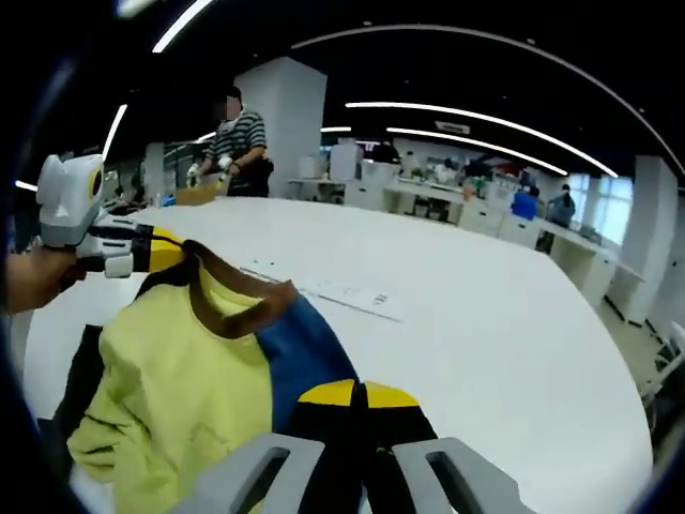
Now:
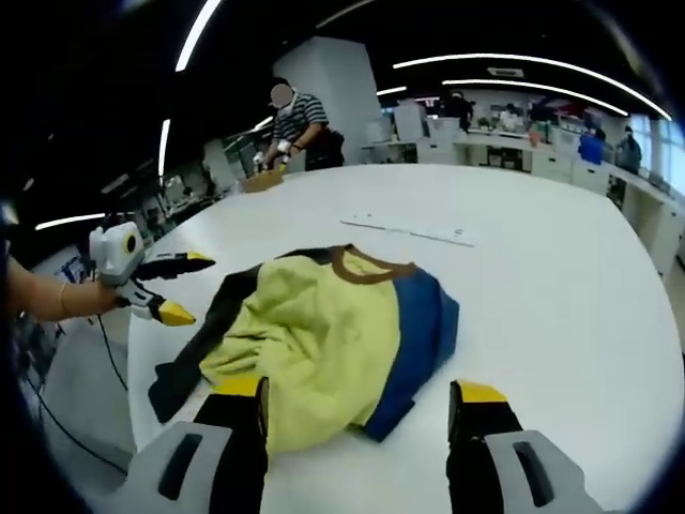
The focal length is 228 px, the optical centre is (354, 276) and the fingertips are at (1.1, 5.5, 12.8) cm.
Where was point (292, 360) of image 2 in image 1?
[152, 485]
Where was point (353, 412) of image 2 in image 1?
out of view
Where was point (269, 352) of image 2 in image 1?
[124, 463]
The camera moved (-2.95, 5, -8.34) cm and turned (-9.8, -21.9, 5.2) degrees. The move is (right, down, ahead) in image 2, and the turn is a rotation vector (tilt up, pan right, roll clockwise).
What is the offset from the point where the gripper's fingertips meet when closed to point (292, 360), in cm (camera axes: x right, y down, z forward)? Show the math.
Match in image 1: (152, 485)
Lens distortion: too large to triangulate
Depth by eye ≈ 19.3 cm
Right of the camera ≈ -5.7 cm
Down from the camera ≈ 7.7 cm
From the fingertips = (right, down, depth) − fingertips = (-5.7, 7.7, 19.3) − (1.1, 5.5, 12.8) = (-6.8, 2.2, 6.5) cm
Between the fingers? no
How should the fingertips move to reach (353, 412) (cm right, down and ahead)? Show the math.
Match in image 1: out of view, so can't triangulate
Depth by eye ≈ 14.0 cm
Right of the camera ≈ -0.1 cm
Down from the camera ≈ 9.6 cm
From the fingertips = (right, down, depth) − fingertips = (-0.1, 9.6, 14.0) − (1.1, 5.5, 12.8) = (-1.2, 4.1, 1.2) cm
Between the fingers? no
